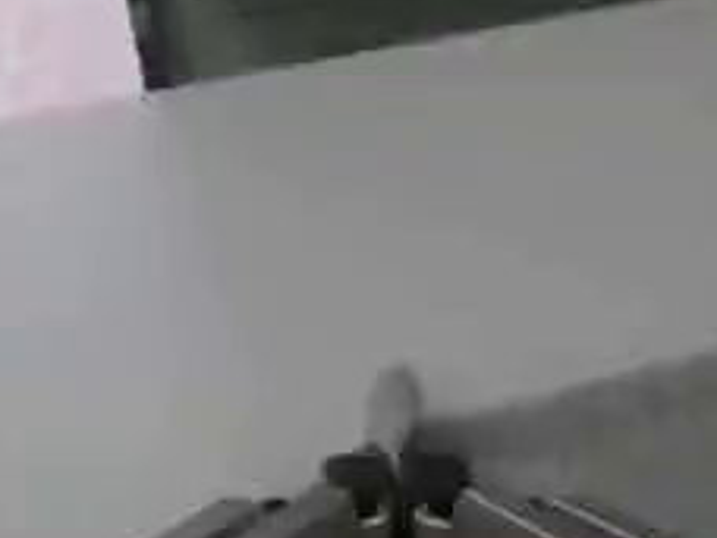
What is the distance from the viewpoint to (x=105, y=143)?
388mm

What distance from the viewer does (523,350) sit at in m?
0.263

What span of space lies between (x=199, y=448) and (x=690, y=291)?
0.440 ft

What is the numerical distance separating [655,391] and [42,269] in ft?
0.599

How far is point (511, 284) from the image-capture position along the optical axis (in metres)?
0.288

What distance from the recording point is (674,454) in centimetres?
23.0

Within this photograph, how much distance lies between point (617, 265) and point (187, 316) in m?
0.120

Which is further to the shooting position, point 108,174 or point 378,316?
point 108,174

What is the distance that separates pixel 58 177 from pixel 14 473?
152 millimetres

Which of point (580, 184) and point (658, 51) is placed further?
point (658, 51)

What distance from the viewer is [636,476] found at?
226mm

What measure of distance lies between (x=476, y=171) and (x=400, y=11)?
1056 millimetres

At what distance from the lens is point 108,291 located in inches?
11.93

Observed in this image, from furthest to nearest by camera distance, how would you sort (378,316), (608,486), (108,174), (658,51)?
(658,51) > (108,174) > (378,316) > (608,486)

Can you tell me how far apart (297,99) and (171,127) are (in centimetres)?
5.0

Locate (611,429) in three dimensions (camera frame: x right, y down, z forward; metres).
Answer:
(0.057, 0.036, 0.238)

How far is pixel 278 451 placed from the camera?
0.790 ft

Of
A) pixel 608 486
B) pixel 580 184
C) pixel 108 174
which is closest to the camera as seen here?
pixel 608 486

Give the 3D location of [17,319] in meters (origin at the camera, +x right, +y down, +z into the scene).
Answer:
(-0.098, 0.014, 0.296)

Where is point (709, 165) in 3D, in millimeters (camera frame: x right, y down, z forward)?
(112, -33, 332)

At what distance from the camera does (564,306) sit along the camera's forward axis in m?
0.277

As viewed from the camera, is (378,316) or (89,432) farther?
(378,316)

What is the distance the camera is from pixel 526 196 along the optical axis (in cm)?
32.6
